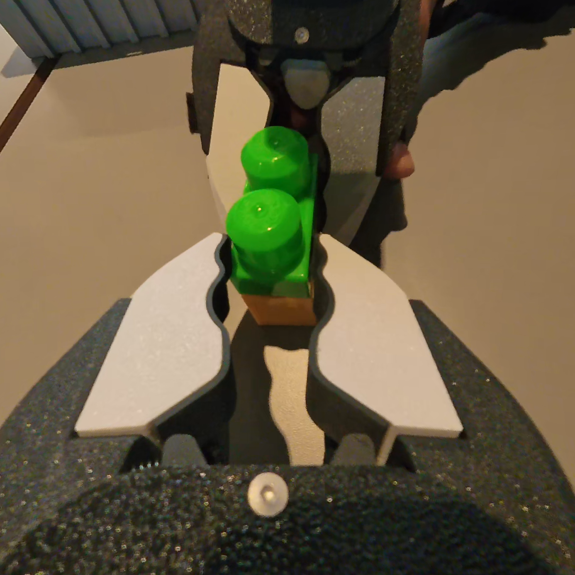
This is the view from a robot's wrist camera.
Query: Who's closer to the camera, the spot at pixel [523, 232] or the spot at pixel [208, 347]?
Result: the spot at pixel [208, 347]
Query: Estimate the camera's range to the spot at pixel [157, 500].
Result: 0.049m
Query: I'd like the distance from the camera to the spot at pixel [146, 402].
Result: 0.066m
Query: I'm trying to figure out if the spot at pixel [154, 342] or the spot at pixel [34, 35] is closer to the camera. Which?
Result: the spot at pixel [154, 342]
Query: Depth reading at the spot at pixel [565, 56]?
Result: 0.232m
